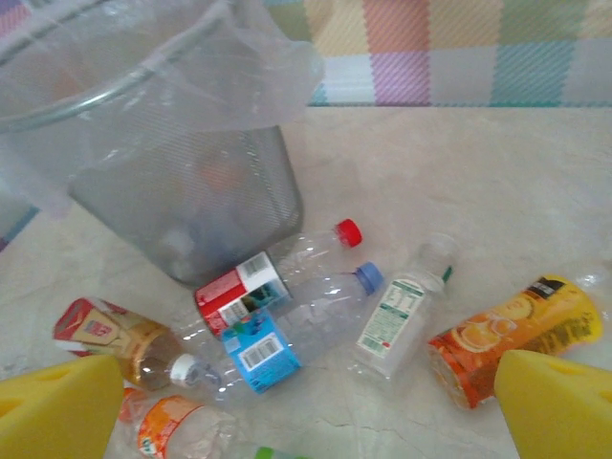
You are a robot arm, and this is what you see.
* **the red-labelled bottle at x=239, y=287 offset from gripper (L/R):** 0.07 meters to the left
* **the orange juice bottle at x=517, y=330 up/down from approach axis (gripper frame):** 0.12 meters down
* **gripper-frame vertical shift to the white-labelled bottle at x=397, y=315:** 0.14 meters down
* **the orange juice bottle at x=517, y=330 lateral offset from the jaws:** 0.17 meters to the right
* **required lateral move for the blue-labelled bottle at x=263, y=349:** Left
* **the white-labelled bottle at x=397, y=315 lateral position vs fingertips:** 0.08 meters to the right
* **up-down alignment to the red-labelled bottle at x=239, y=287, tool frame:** 0.15 meters down
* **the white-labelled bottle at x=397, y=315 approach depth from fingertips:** 0.19 meters
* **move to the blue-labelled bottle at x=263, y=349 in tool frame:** 0.04 meters to the left, 0.17 meters down, 0.18 meters forward
